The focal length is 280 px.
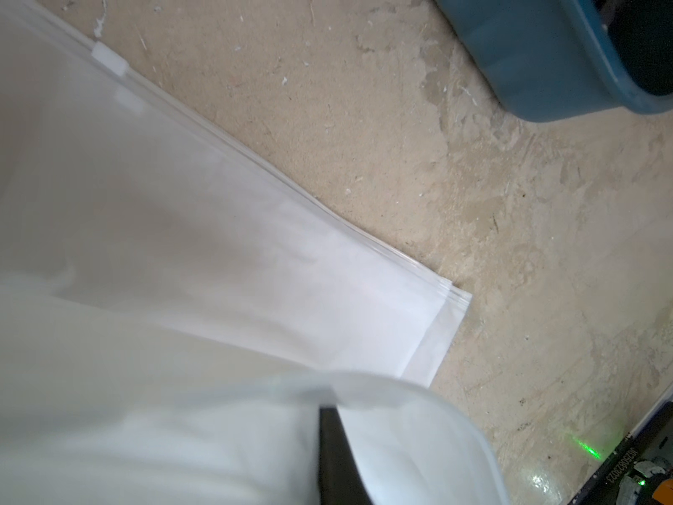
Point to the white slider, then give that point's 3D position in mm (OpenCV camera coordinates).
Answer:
(108, 59), at (-102, -81, 119)

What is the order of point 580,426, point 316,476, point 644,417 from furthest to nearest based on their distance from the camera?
point 644,417 > point 580,426 > point 316,476

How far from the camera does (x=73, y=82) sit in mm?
115

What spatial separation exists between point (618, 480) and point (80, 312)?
469 millimetres

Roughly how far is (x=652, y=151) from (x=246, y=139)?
0.371 meters

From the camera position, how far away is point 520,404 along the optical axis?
246 millimetres

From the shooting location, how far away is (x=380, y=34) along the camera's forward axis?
168 millimetres

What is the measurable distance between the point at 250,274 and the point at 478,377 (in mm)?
189

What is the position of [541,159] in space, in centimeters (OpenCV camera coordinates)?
(15.9, -6.8, 22.9)

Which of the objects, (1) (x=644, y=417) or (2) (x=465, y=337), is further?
(1) (x=644, y=417)

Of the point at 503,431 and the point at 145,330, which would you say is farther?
the point at 503,431

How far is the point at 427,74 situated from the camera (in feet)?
0.601

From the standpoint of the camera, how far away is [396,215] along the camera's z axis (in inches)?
7.25

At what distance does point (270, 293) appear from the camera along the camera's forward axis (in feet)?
0.516

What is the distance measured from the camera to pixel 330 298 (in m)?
0.171

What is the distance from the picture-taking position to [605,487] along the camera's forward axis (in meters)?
0.300

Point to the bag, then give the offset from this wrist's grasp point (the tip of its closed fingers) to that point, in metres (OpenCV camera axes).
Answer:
(137, 219), offset (-0.089, -0.064, 0.033)

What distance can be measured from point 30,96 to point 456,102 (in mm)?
227

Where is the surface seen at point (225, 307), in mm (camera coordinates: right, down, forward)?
(-60, 28, 149)
